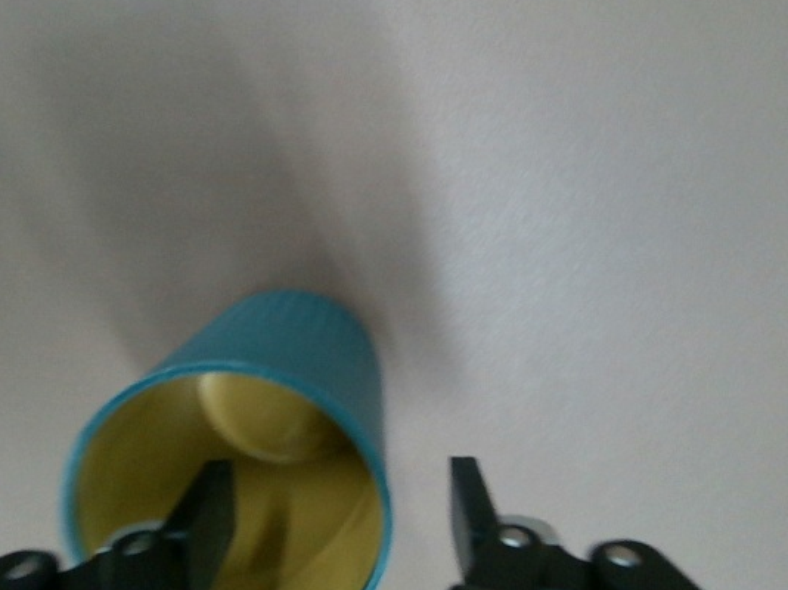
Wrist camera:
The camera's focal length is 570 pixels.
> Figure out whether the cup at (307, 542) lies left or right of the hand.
left
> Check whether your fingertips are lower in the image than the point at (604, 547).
no
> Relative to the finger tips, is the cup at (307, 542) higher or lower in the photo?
lower
